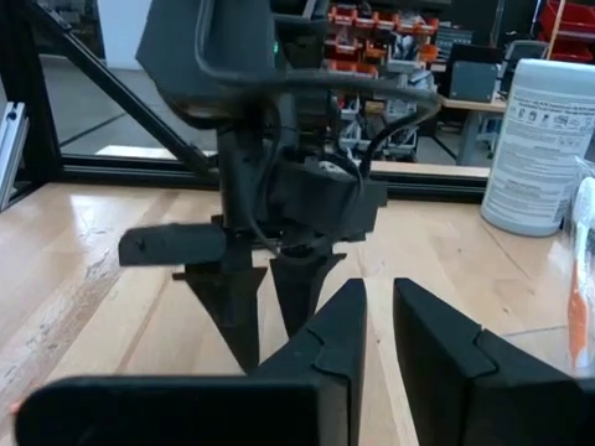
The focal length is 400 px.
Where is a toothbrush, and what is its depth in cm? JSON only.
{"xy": [589, 216], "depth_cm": 24.2}
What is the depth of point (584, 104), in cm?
45.6
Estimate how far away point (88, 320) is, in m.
0.323
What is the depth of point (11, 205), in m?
0.488
